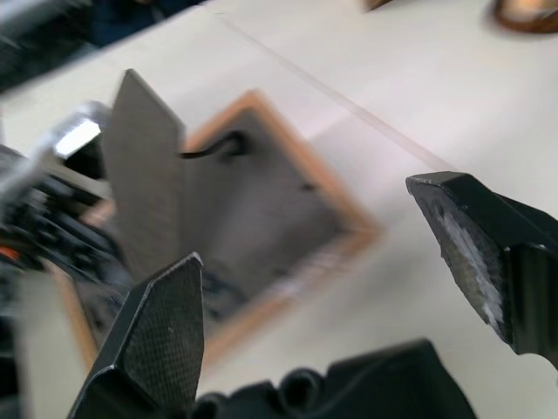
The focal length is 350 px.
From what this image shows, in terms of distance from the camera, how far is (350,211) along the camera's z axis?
178mm

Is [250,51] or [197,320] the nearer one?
[197,320]

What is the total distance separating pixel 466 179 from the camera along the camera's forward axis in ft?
0.25

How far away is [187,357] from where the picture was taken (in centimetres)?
8.4

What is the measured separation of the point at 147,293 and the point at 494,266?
0.07 m

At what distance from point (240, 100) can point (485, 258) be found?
0.18 m

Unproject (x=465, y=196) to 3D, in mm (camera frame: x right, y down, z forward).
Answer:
(40, -3, 72)

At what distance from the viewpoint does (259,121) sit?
20.8cm

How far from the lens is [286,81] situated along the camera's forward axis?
0.39 m

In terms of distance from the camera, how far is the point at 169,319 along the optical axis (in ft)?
0.27

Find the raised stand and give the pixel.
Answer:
(144, 167)

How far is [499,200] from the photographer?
0.227 feet

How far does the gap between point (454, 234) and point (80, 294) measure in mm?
178

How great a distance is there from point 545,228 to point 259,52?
0.42 m

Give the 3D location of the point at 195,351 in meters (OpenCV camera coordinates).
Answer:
(-0.021, 0.037, 0.090)

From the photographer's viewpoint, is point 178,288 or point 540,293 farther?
point 178,288

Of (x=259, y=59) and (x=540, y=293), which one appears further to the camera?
(x=259, y=59)

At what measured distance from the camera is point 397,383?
0.04 m
